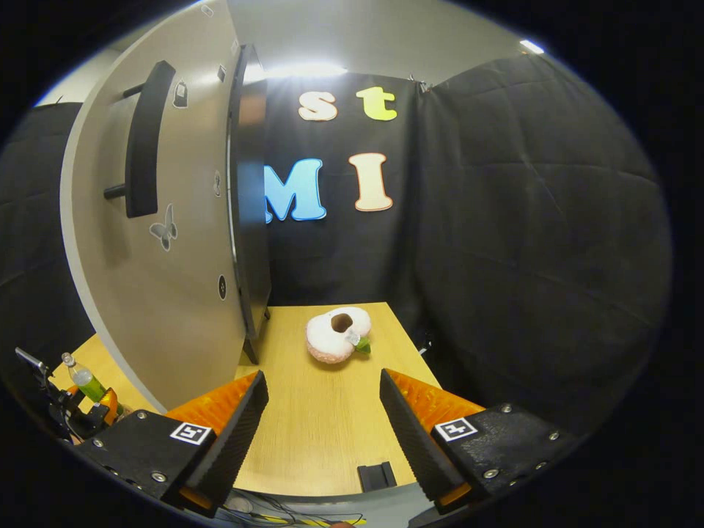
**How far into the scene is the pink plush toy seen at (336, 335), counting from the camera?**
51.1 cm.

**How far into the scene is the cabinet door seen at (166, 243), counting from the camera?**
16.1 cm.

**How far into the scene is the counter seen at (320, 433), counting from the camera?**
30.7 cm.

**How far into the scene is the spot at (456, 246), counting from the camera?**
73.9 cm.

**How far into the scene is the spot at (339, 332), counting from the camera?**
53.0 cm.

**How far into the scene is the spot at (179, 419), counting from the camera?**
6.0 cm.

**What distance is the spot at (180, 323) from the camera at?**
17.6 cm.

